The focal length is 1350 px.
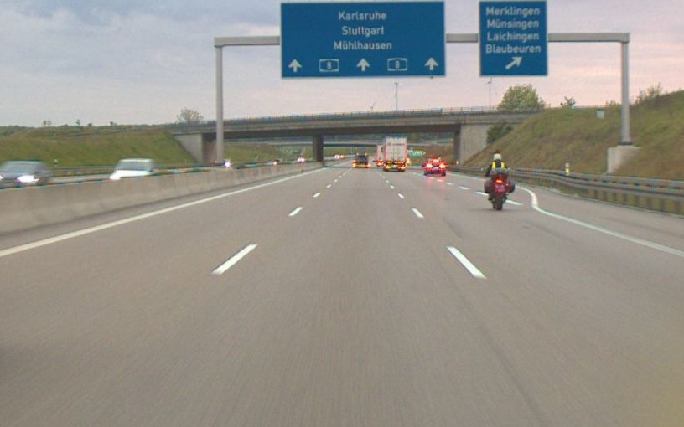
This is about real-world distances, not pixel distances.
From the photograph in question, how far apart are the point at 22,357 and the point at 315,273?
802 cm

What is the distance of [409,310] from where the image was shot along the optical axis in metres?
13.8

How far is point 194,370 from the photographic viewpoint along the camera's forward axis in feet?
32.0

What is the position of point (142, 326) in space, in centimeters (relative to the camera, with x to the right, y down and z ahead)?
(-181, 98, 1236)

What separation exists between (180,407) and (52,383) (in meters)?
1.38

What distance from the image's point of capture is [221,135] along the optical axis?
246 feet

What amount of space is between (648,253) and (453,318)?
10247 millimetres

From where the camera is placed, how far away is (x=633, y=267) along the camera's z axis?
19406 millimetres

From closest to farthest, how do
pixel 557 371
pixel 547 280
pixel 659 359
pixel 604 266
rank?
pixel 557 371, pixel 659 359, pixel 547 280, pixel 604 266

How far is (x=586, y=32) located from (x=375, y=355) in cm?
6593

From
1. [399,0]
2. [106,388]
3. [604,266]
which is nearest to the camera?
[106,388]

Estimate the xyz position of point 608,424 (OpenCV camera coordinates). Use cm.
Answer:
(155, 117, 788)

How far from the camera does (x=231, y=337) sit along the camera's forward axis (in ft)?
37.9

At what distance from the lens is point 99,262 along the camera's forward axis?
758 inches

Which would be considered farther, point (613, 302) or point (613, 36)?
point (613, 36)

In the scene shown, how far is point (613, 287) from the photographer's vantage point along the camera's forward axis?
53.8 feet

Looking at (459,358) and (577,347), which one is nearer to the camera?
(459,358)

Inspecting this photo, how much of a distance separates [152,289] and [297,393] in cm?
707

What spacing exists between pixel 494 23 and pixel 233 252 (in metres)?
54.6

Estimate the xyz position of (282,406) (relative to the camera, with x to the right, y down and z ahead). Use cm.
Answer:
(-37, 114, 843)

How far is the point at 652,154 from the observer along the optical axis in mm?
67902

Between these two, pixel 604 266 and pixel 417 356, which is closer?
pixel 417 356

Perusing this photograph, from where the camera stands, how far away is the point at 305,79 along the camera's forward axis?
244 feet
